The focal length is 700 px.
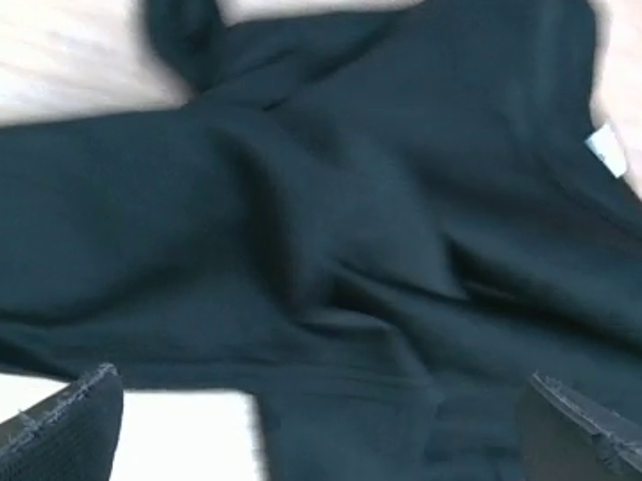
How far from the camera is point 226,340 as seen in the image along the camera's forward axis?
12.83 inches

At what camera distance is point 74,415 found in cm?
11.8

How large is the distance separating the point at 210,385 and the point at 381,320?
0.305 ft

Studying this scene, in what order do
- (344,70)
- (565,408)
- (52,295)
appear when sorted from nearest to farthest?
(565,408), (52,295), (344,70)

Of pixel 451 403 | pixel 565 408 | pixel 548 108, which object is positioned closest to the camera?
pixel 565 408

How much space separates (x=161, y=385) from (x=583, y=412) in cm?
23.9

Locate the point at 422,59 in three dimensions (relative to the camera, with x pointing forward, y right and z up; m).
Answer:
(0.379, 0.054, 0.095)

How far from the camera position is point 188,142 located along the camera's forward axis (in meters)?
0.324

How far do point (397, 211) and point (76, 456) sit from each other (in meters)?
0.258

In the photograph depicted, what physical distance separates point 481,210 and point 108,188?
0.196 metres

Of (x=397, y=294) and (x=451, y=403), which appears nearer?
(x=397, y=294)

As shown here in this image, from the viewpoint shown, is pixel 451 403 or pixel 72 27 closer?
pixel 72 27

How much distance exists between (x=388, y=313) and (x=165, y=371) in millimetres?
116

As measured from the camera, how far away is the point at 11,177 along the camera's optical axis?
29.2cm

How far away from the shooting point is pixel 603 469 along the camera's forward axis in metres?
0.100

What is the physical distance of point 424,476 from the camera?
385 millimetres

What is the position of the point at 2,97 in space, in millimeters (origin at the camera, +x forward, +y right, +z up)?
(299, -132, 59)

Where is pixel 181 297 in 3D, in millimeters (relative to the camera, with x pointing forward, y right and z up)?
(315, -62, -26)

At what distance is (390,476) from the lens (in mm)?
374

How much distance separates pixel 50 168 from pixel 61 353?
0.255 feet

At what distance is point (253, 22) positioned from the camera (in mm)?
342

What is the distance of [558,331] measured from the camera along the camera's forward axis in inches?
15.76

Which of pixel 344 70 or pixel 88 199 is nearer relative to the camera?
pixel 88 199
